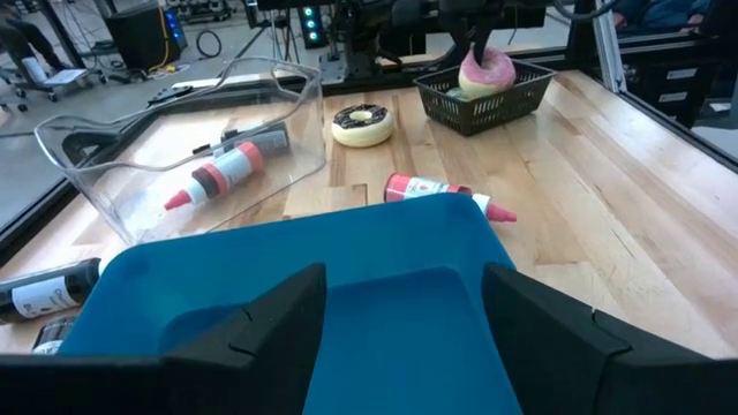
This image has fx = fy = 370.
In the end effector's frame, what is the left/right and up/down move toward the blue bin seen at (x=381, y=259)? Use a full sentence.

To line the gripper up with the blue bin seen at (x=381, y=259) in its own frame, it should move 0.004 metres to the left and 0.082 metres down.

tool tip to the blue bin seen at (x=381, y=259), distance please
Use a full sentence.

The distance from the fingertips to the blue bin seen at (x=381, y=259) is 0.187 metres.

